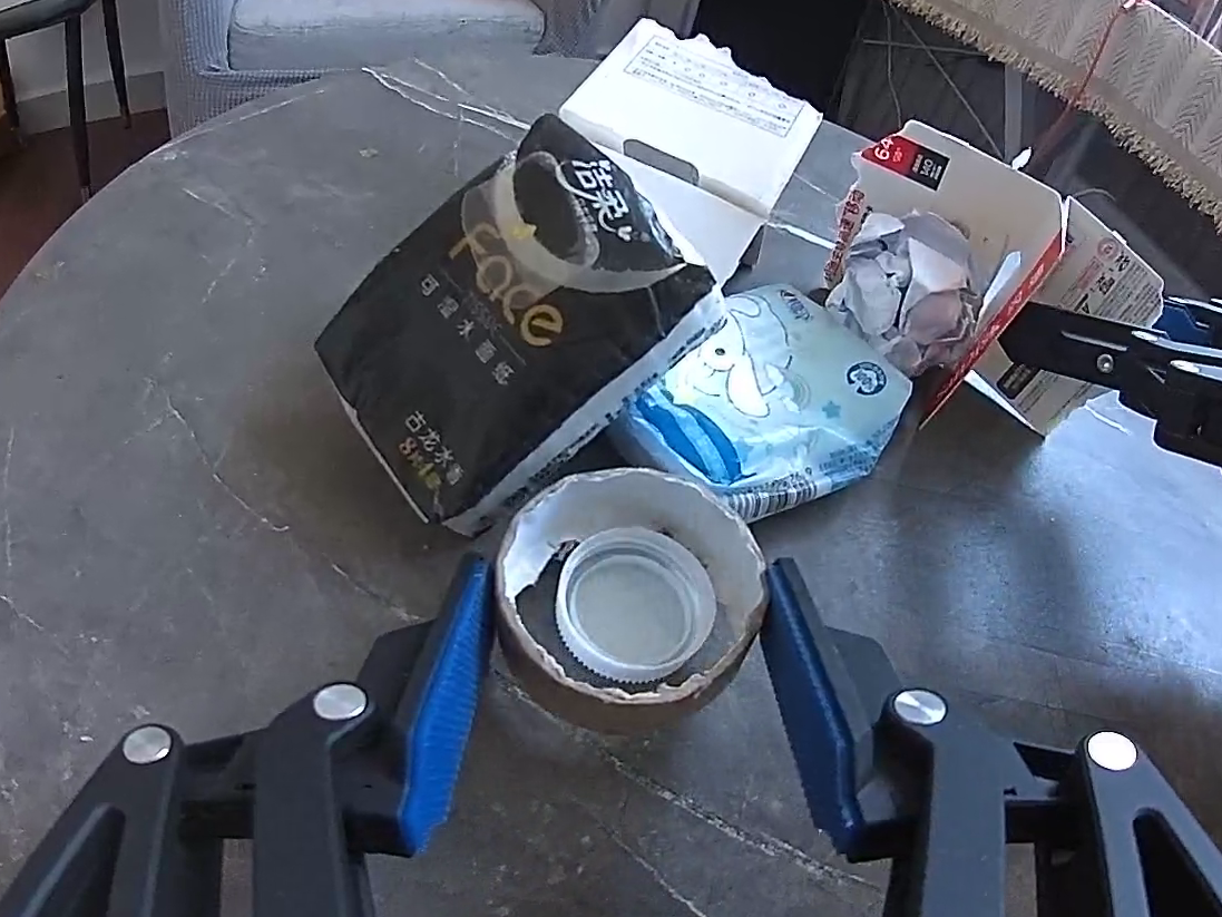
> Suppose the pale blue wipes pack @ (778,409) was accidentally set down in the black tissue pack @ (510,331)'s spot. To return it, should it go left or right in this view?
right
> Going sideways from the right border of the picture to the black tissue pack @ (510,331), would the path cross the pale blue wipes pack @ (778,409)'s horizontal position?
yes
> Suppose the image is a map with north at the bottom. Is the short brown cardboard tape core north of the pale blue wipes pack @ (778,409)?
yes
